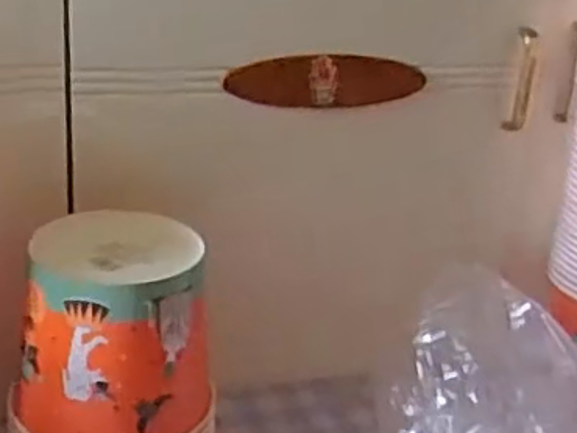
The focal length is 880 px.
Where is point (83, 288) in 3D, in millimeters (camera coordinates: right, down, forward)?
(-146, 51, 626)

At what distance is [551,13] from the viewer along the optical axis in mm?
853

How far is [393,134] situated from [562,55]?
0.18 m

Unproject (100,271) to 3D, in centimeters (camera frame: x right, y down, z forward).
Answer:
(-13.8, 4.0, 64.4)

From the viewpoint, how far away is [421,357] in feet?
2.33

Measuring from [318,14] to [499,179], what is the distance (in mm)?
253

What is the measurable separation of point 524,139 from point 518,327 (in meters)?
0.24

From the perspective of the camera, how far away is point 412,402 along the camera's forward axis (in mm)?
707

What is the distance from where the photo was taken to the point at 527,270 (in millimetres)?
921

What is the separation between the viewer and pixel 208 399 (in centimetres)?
71.2

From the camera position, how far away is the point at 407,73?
0.79 metres

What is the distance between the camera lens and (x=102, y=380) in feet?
2.05

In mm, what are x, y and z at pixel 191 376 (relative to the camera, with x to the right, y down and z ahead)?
(-75, 123, 680)

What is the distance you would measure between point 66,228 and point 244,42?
34.0 cm

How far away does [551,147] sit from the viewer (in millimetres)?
884

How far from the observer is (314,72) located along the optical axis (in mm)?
790

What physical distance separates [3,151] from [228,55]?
37.5 centimetres
